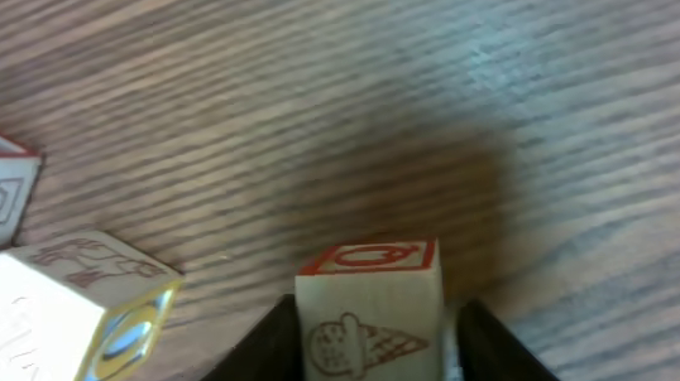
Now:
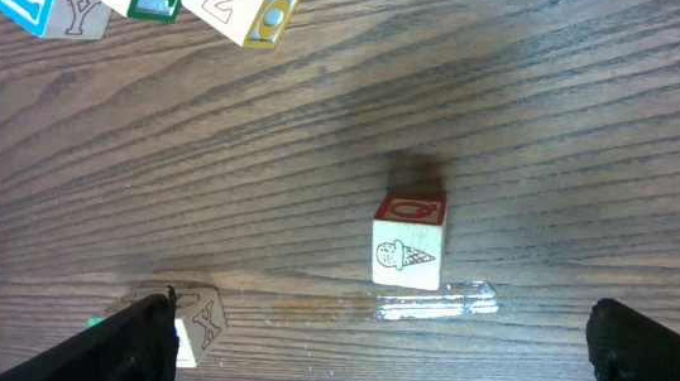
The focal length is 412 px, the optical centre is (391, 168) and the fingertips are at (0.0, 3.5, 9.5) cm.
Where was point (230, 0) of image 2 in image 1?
[31, 352]
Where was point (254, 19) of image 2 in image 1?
[79, 371]
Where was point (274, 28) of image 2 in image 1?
[135, 348]
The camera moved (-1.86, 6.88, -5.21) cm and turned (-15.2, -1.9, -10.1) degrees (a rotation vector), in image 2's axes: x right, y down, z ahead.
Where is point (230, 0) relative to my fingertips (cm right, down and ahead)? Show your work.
Same point in image 1: (31, 352)
Lens distortion: small
Without the rotation = (31, 352) rotated by (15.2, 1.9, 10.1) degrees = (59, 172)
Parallax in y = 172 - 0 = 172 px
Pixels from centre = 172 - 168 = 4 px
Depth = (focal length * move down - pixels from centre * move ahead) / parallax = (412 * 6.88 - 4 * (-5.21)) / 172 = (2834.56 - (-20.84)) / 172 = 2855.4 / 172 = 16.6 cm
Right of the camera: about -6.6 cm
Down from the camera: about -6.9 cm
Offset = (right, down, depth) - fingertips = (-6.6, -6.9, 16.6) - (0.0, 3.5, 9.5) = (-6.6, -10.4, 7.1) cm
Between the fingers? no
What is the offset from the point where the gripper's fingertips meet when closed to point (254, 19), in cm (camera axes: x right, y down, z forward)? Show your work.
Same point in image 1: (79, 371)
Lens distortion: small
Without the rotation = (79, 371) rotated by (15.2, 1.9, 10.1) degrees = (102, 196)
Parallax in y = 196 - 19 = 177 px
Pixels from centre = 196 - 168 = 28 px
Depth = (focal length * move down - pixels from centre * move ahead) / parallax = (412 * 6.88 - 28 * (-5.21)) / 177 = (2834.56 - (-145.88)) / 177 = 2980.44 / 177 = 16.8 cm
Right of the camera = (x - centre x) * depth / focal length = (254 - 391) * 16.8 / 412 = -5.6 cm
Down from the camera = (y - centre y) * depth / focal length = (19 - 168) * 16.8 / 412 = -6.1 cm
Offset = (right, down, depth) - fingertips = (-5.6, -6.1, 16.8) - (0.0, 3.5, 9.5) = (-5.6, -9.6, 7.3) cm
Between the fingers? no
